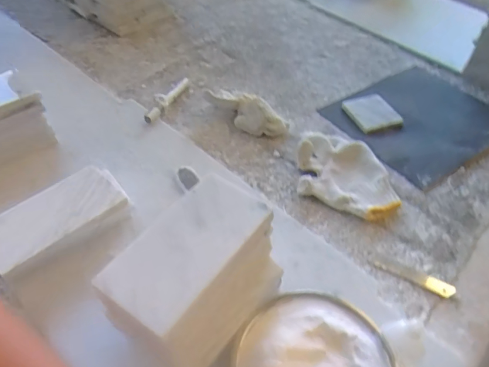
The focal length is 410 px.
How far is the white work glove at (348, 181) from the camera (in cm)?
59.6
